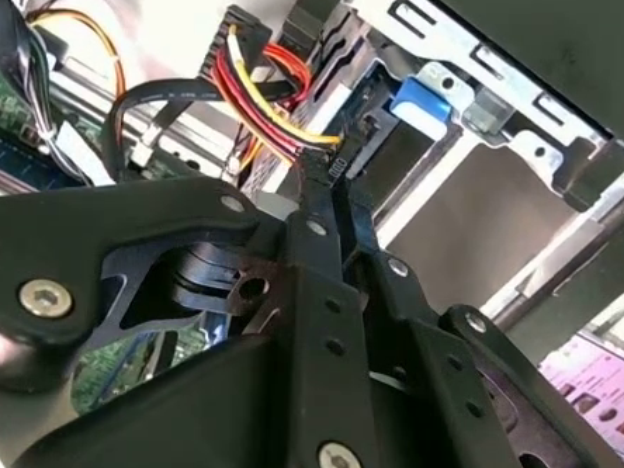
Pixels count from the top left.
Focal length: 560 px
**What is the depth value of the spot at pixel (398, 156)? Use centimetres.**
17.3 cm

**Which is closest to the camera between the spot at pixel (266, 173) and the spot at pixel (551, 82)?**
the spot at pixel (551, 82)

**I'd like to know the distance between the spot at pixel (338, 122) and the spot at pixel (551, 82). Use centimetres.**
6.2 cm

